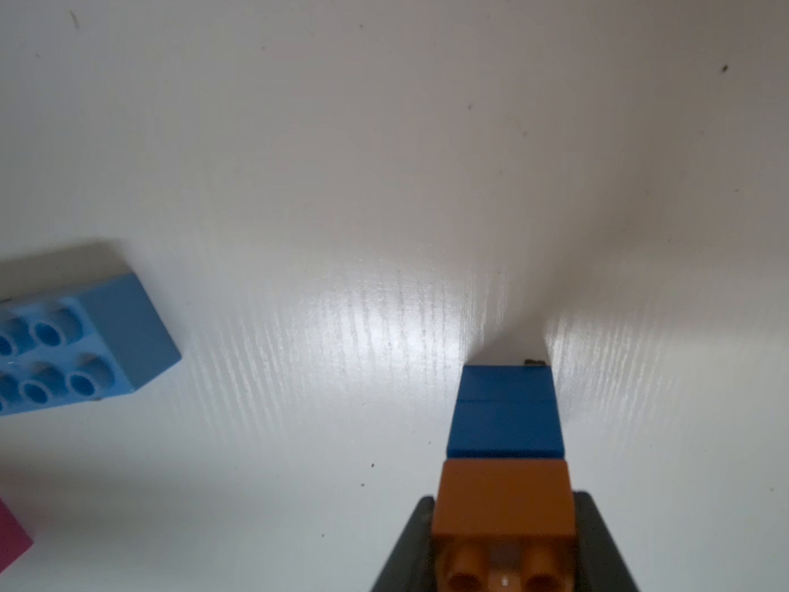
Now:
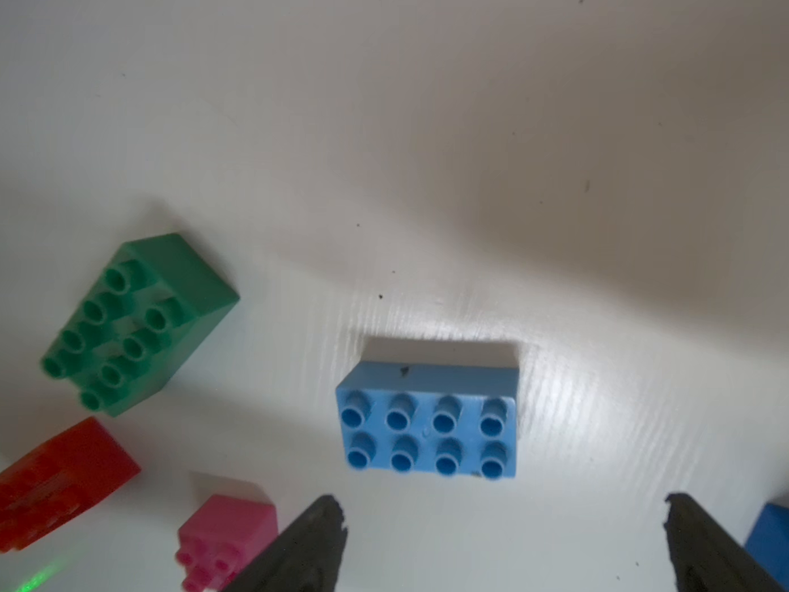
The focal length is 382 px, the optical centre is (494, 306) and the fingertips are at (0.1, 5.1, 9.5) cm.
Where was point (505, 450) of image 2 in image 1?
[106, 363]
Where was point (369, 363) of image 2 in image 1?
out of view
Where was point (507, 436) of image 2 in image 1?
[94, 344]
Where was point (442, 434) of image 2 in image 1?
[13, 360]
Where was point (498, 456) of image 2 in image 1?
[85, 370]
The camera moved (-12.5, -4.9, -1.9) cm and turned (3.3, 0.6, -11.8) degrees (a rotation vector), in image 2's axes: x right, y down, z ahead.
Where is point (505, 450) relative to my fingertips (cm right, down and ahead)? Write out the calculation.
Match in image 1: (106, 363)
Lens distortion: small
Without the rotation = (106, 363) rotated by (-3.3, -0.6, 11.8) degrees = (90, 304)
Parallax in x = 90 - 505 = -415 px
Pixels from centre = 90 - 494 = -404 px
Depth = (focal length · move right - pixels from centre · move ahead) / parallax = (382 · (-12.5) - (-404) · (-1.9)) / (-415) = (-4775 - 767.6) / (-415) = -5542.6 / (-415) = 13.4 cm
Right of the camera ≈ 0.4 cm
Down from the camera ≈ 4.7 cm
Offset = (right, down, depth) - fingertips = (0.4, 4.7, 13.4) - (0.1, 5.1, 9.5) = (0.3, -0.4, 3.9) cm
If I closed now, would that point be between the fingertips? no
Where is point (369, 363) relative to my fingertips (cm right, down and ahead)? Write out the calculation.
Match in image 1: out of view, so can't triangulate
Estimated depth ≈ 14.6 cm
Right of the camera = (x - centre x) · depth / focal length = (369 - 494) · 14.6 / 382 = -4.8 cm
Down from the camera = (y - centre y) · depth / focal length = (363 - 306) · 14.6 / 382 = 2.2 cm
Offset = (right, down, depth) - fingertips = (-4.8, 2.2, 14.6) - (0.1, 5.1, 9.5) = (-4.9, -2.9, 5.1) cm
If I closed now, would that point be between the fingertips? no
